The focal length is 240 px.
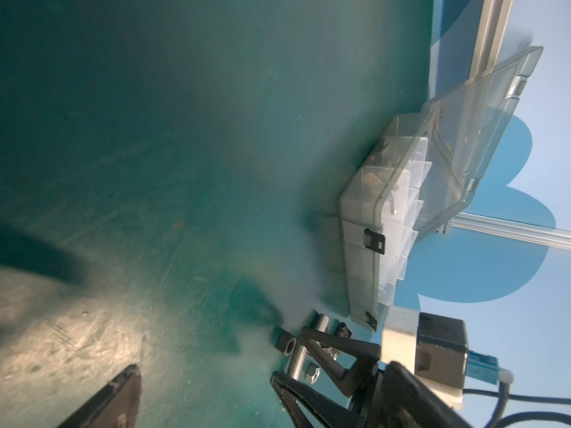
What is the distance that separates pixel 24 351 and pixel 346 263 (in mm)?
328

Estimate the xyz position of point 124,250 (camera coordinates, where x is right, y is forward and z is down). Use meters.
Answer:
(-0.074, 0.103, 0.016)

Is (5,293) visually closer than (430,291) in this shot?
Yes

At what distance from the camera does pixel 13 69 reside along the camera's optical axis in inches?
2.64

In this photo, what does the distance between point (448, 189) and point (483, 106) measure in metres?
0.170

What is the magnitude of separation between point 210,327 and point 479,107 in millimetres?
506

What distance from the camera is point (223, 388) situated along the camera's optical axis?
18.7 cm

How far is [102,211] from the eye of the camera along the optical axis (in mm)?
93

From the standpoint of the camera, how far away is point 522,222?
758mm

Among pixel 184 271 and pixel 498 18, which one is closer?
pixel 184 271

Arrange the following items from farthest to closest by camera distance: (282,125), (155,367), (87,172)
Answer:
(282,125), (155,367), (87,172)

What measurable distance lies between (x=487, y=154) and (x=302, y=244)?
50.1 centimetres

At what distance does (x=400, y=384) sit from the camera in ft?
0.250

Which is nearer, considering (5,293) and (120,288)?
(5,293)

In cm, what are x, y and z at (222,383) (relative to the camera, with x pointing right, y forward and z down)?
(-5.2, 18.6, 13.0)

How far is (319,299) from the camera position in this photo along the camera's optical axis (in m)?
0.312

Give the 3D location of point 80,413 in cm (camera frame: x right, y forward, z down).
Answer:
(-5.3, 5.5, 4.9)

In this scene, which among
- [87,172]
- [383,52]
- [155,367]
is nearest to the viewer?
[87,172]

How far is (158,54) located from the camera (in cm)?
9.9

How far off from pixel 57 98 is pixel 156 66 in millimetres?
39

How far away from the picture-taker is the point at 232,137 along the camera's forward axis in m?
0.140

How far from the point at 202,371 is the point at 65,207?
0.137 meters

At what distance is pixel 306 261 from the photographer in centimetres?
25.4
